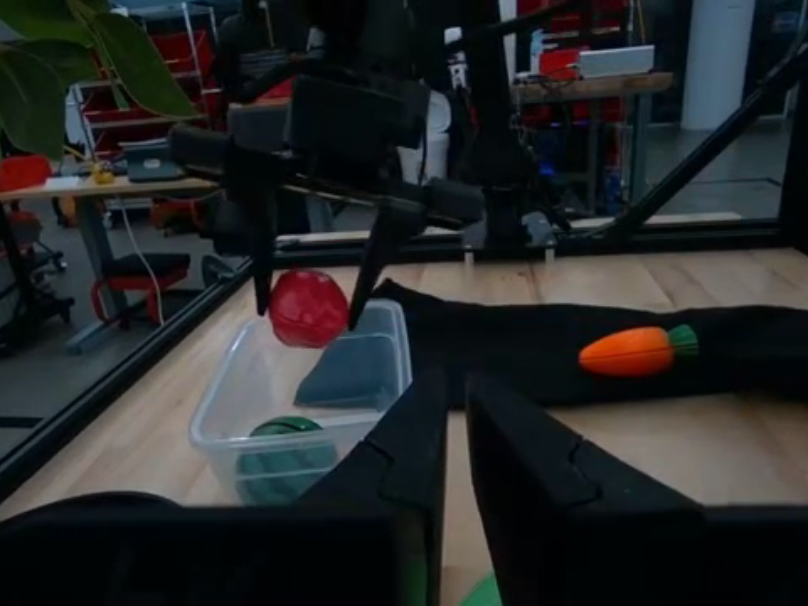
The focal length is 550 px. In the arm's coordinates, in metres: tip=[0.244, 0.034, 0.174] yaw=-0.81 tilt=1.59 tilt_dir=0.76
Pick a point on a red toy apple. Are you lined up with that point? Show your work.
Red toy apple: at (308, 302)
Where the gripper would land if lowered vertically: below the picture
Offset right in the picture ≈ -0.072 m
Offset up in the picture ≈ 0.205 m
Picture right, in the arm's axes = (cos(yaw), sin(yaw)) = (cos(-0.81), sin(-0.81)) = (0.689, -0.724)
Picture up, in the arm's axes = (-sin(yaw), cos(yaw)) = (0.724, 0.689)
Move = offset right × picture right + offset up × picture up = -0.072 × (0.689, -0.724) + 0.205 × (0.724, 0.689) = (0.099, 0.193) m
Goal = tip + move = (0.244, 0.034) + (0.099, 0.193) = (0.343, 0.227) m
Length of the move = √(0.099² + 0.193²) = 0.217 m
Lined up (within 0.02 m)? 0.217 ≥ 0.02, so no
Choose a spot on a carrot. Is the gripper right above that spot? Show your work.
Carrot: at (633, 354)
Where the gripper would land if lowered vertically: below the picture
Offset right in the picture ≈ 0.163 m
Offset up in the picture ≈ 0.307 m
Picture right, in the arm's axes = (cos(yaw), sin(yaw)) = (cos(-0.81), sin(-0.81)) = (0.689, -0.724)
Picture up, in the arm's axes = (-sin(yaw), cos(yaw)) = (0.724, 0.689)
Move = offset right × picture right + offset up × picture up = 0.163 × (0.689, -0.724) + 0.307 × (0.724, 0.689) = (0.335, 0.094) m
Goal = tip + move = (0.244, 0.034) + (0.335, 0.094) = (0.579, 0.128) m
Length of the move = √(0.335² + 0.094²) = 0.348 m
Lined up (within 0.02 m)? 0.348 ≥ 0.02, so no
